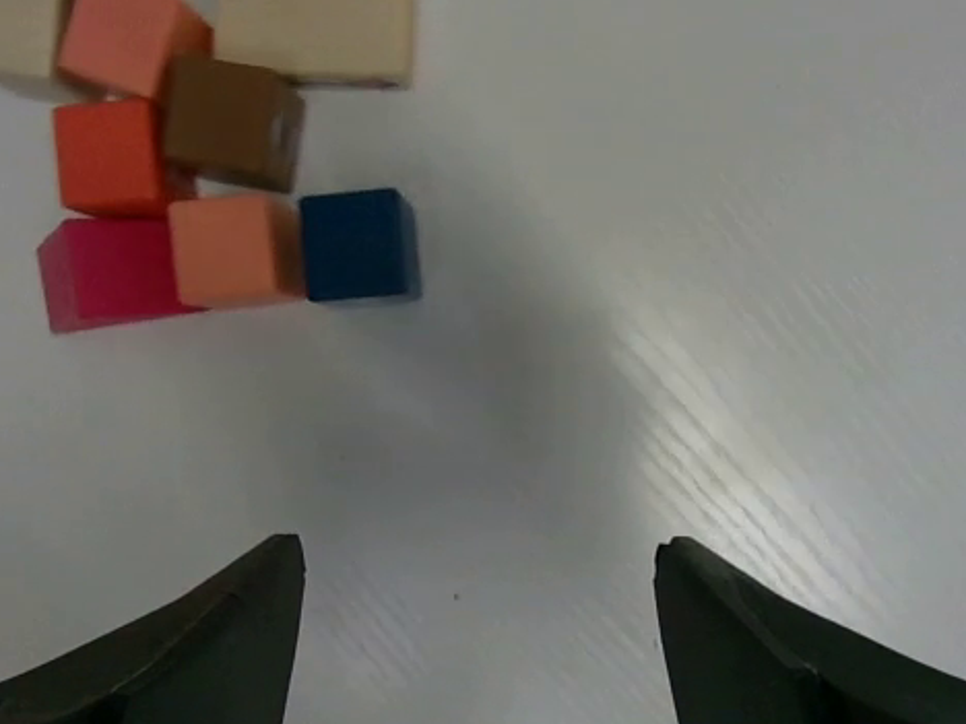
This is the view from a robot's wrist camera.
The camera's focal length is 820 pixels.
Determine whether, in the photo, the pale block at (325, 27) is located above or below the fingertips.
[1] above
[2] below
1
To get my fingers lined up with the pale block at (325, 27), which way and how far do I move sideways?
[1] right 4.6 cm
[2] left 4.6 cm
2
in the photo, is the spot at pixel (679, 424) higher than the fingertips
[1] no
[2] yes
2
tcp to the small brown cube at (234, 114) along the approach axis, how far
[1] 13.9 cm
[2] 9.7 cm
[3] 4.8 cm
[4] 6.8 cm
1
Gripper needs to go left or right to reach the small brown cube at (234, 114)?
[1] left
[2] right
1
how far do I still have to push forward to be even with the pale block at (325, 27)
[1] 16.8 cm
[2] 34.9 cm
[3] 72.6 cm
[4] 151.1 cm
1
